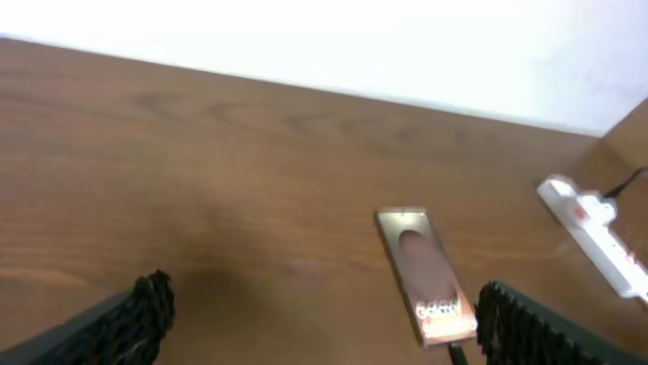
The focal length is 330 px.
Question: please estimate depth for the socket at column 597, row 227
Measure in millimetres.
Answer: Roughly 502 mm.

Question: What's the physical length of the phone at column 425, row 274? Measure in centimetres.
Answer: Somewhere around 16.7 cm.

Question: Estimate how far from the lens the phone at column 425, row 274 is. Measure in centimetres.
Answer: It's 36.7 cm away.

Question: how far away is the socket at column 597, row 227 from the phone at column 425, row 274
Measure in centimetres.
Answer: It's about 33.9 cm.

